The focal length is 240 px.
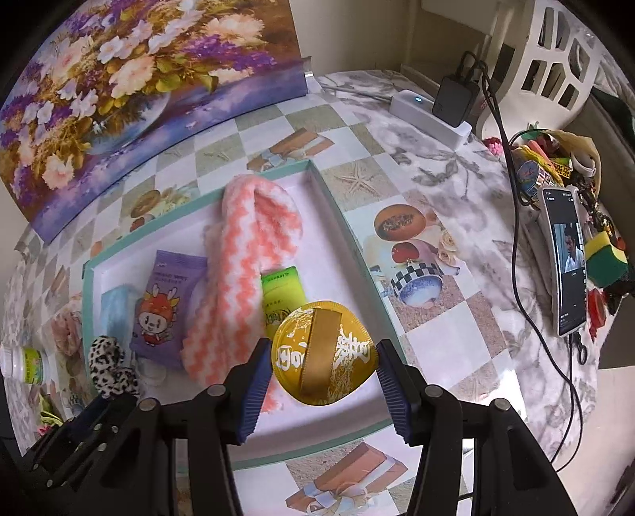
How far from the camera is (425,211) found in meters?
0.220

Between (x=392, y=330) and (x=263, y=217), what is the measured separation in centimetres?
12.8

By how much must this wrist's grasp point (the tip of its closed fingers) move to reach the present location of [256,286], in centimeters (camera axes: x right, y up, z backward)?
(-4.5, 3.2, -2.9)

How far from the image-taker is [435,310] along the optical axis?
7.44 inches

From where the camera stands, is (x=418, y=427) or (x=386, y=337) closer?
(x=418, y=427)

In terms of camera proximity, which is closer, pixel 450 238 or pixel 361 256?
pixel 361 256

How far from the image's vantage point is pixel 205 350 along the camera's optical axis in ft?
0.563

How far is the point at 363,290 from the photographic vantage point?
0.187 m

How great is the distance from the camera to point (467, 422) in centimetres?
6.1

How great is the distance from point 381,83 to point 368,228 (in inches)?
12.51

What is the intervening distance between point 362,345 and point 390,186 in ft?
0.598

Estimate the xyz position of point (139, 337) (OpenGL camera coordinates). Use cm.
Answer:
(-15.6, -5.0, -16.2)

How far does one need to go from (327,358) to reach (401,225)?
157 mm

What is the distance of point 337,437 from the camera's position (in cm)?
15.8

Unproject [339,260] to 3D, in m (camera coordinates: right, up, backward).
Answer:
(0.015, 0.015, -0.202)

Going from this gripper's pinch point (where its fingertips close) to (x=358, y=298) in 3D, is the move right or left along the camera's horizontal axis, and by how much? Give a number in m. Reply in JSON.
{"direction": "right", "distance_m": 0.028}

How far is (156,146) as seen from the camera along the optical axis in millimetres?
265

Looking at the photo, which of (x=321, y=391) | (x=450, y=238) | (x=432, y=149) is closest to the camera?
(x=321, y=391)

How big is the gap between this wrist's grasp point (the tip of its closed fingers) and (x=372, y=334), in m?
0.065

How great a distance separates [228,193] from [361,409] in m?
0.192

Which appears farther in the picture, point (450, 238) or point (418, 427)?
point (450, 238)

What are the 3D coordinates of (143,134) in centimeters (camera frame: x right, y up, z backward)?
(-26.3, 21.4, -24.0)

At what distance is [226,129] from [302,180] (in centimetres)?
16.7

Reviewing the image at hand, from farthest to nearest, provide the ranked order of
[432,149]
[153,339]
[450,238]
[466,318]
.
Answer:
[432,149] → [450,238] → [466,318] → [153,339]

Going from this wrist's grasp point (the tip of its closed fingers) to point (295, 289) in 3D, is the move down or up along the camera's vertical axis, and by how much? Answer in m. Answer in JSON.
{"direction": "up", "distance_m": 0.030}

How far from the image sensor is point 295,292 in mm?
172

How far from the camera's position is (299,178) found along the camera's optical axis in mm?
225
